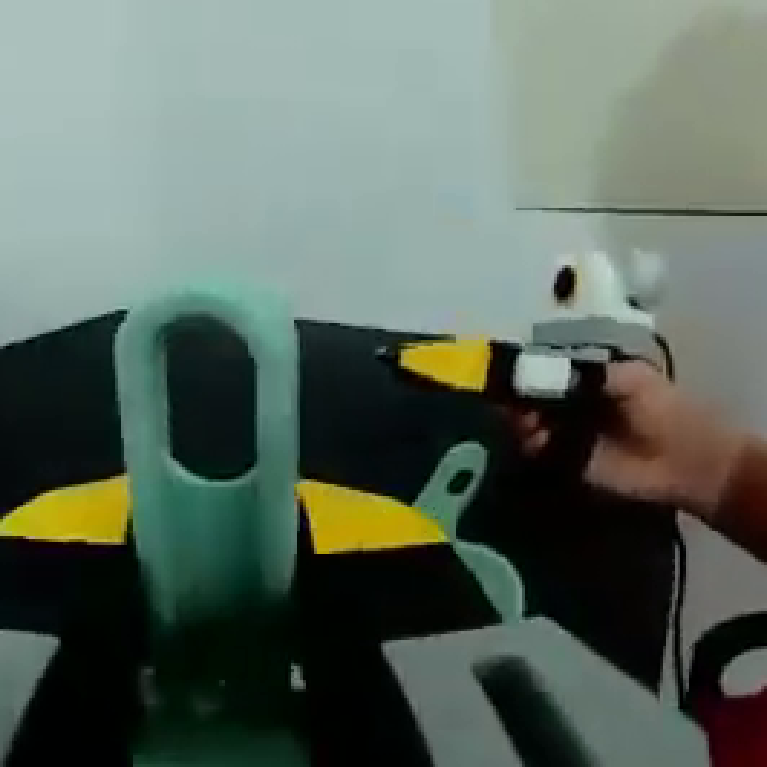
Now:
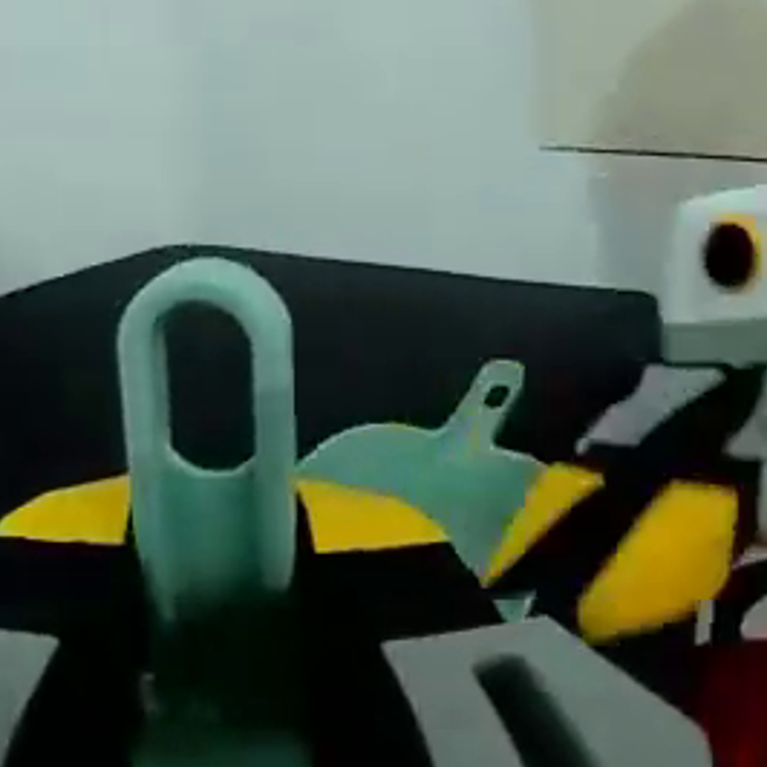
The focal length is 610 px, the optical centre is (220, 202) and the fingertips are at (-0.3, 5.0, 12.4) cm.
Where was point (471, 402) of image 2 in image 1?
[435, 487]
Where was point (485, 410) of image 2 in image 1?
[449, 497]
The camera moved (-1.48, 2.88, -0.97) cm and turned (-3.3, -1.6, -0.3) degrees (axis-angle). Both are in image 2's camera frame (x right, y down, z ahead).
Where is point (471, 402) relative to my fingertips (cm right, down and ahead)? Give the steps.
Same point in image 1: (435, 487)
Lens distortion: too large to triangulate
Depth: about 33.0 cm
Right of the camera: about 15.0 cm
Down from the camera: about 12.0 cm
Offset = (right, down, depth) - fingertips = (15.0, 12.0, 33.0) - (-0.3, 5.0, 12.4) = (15.3, 7.0, 20.6) cm
Between the fingers? no
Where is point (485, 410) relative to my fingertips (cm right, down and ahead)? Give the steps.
Same point in image 1: (449, 497)
Lens distortion: too large to triangulate
Depth: about 31.6 cm
Right of the camera: about 15.4 cm
Down from the camera: about 12.1 cm
Offset = (right, down, depth) - fingertips = (15.4, 12.1, 31.6) - (-0.3, 5.0, 12.4) = (15.7, 7.1, 19.2) cm
Between the fingers? no
